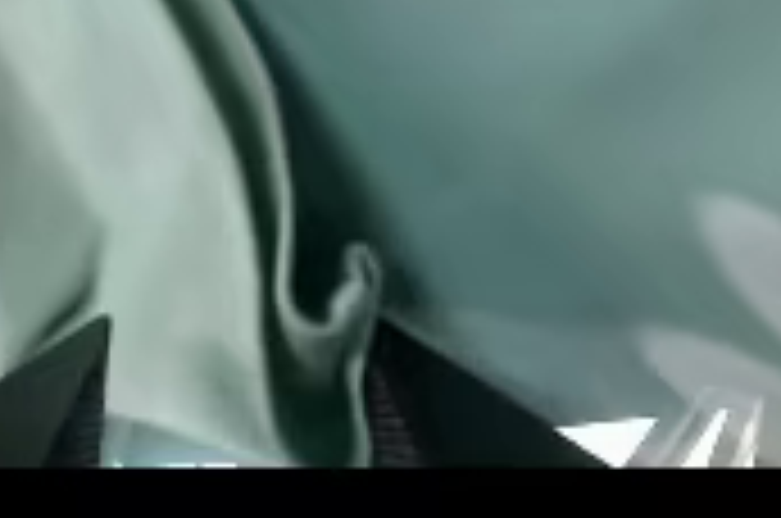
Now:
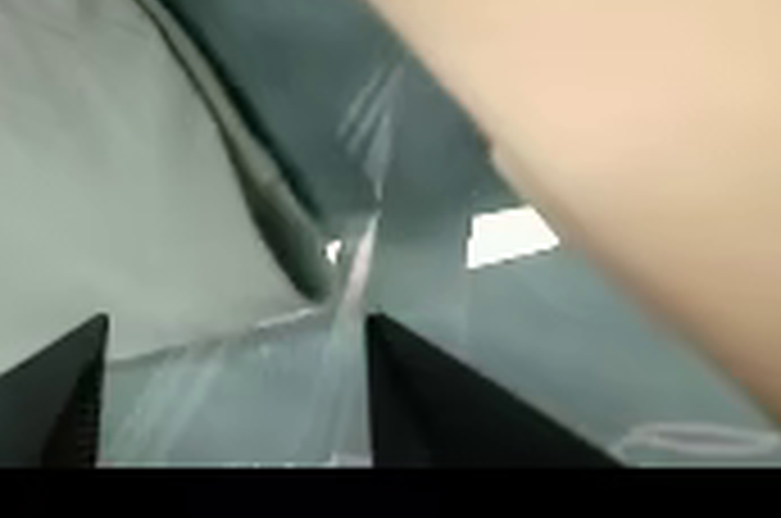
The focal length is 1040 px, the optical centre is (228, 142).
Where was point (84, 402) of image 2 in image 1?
on the gripper
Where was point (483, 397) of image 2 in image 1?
on the gripper
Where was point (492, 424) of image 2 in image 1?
on the gripper
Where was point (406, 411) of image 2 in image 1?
on the gripper
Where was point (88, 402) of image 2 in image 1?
on the gripper
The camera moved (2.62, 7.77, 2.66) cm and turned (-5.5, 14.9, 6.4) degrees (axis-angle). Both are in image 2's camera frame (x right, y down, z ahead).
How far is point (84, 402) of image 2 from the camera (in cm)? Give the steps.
In image 1: it moves with the camera, so can't triangulate
Estimated depth ≈ 17.2 cm
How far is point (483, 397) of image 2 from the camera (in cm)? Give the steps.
In image 1: it moves with the camera, so can't triangulate
Estimated depth ≈ 15.4 cm
